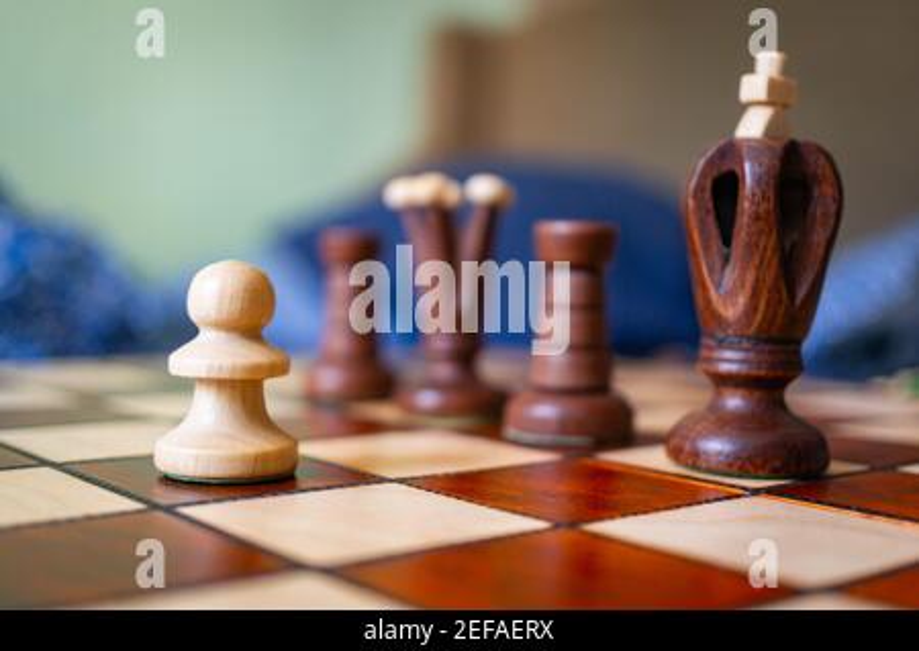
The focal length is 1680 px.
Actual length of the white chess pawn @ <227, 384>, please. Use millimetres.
47mm end to end.
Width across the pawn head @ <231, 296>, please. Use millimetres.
I'd say 18mm.
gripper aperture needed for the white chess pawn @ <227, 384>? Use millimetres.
24mm, roughly.
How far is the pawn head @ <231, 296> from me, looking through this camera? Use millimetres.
Around 358mm.
